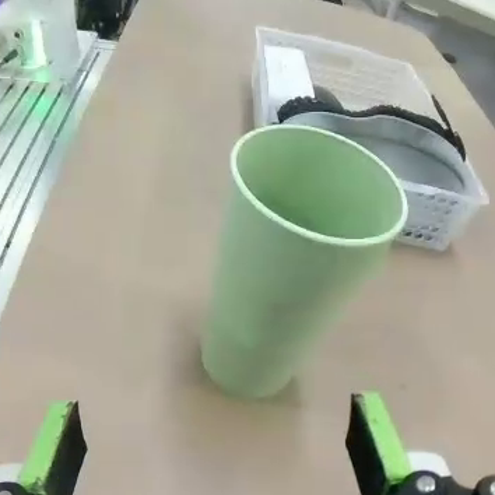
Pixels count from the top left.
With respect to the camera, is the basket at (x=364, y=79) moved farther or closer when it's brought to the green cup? closer
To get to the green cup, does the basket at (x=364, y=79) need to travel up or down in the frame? down
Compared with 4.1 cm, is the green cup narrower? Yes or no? no
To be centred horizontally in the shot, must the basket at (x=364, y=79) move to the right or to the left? left
